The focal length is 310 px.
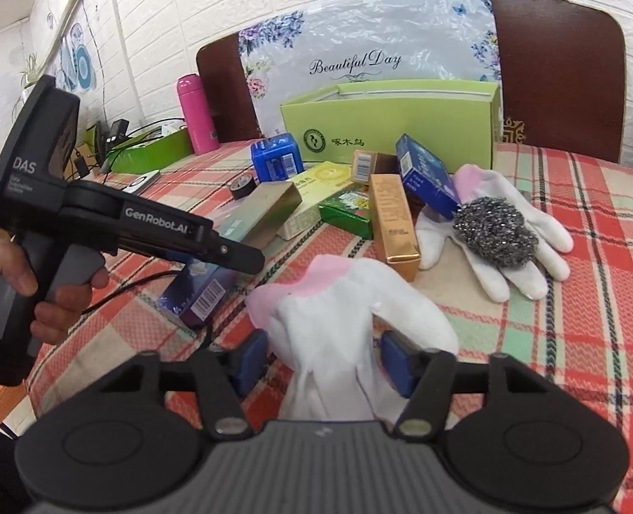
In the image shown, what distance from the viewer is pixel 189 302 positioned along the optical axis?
19.5cm

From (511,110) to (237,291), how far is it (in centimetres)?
44.6

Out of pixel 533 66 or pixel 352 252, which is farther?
pixel 533 66

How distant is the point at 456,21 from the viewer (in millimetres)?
326

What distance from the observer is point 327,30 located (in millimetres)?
434

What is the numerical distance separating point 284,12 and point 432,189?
0.50 m

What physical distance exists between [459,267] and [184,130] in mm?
695

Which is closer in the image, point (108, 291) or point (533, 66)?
point (108, 291)

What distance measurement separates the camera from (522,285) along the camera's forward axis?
0.17 meters

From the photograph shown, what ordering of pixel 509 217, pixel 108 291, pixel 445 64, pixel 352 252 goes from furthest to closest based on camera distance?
pixel 445 64 → pixel 108 291 → pixel 352 252 → pixel 509 217

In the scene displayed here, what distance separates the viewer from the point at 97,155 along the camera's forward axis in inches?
38.56

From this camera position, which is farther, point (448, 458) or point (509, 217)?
point (509, 217)

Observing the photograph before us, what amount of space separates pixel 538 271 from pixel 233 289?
8.75 inches

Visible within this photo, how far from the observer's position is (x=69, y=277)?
0.13 metres

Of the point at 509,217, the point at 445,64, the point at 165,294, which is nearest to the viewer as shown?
the point at 509,217

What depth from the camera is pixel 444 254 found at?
22.5cm

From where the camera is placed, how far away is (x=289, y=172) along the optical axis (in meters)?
0.37

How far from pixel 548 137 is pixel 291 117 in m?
0.38

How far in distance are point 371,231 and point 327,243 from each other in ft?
0.13

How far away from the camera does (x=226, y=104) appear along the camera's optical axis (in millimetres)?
648

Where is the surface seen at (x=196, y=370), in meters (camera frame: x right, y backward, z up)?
(-0.033, -0.078, -0.031)

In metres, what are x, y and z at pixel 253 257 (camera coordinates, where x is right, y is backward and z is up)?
(-0.040, -0.199, 0.000)

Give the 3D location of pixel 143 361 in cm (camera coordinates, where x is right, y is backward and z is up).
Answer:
(-5.0, -7.8, -3.0)
